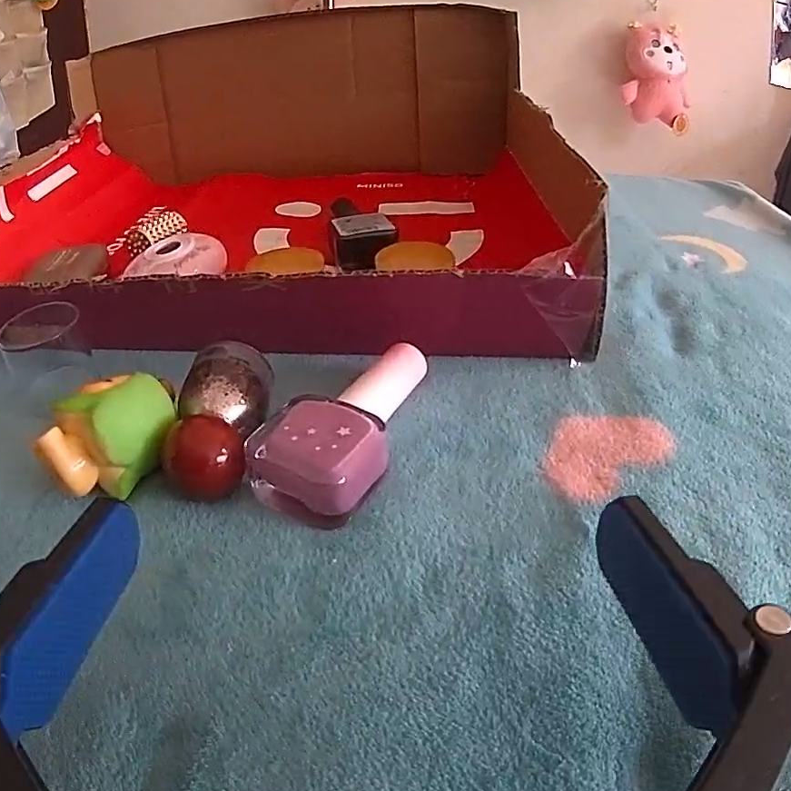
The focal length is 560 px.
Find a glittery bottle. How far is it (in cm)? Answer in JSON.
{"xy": [231, 387], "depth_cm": 17.5}
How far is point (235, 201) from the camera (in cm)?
39.2
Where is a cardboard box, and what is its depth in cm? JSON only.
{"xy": [255, 316], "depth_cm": 21.3}
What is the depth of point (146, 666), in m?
0.112
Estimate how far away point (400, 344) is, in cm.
20.4
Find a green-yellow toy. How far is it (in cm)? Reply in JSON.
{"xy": [110, 441], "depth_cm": 14.6}
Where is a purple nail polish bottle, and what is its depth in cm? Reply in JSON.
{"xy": [331, 446], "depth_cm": 15.5}
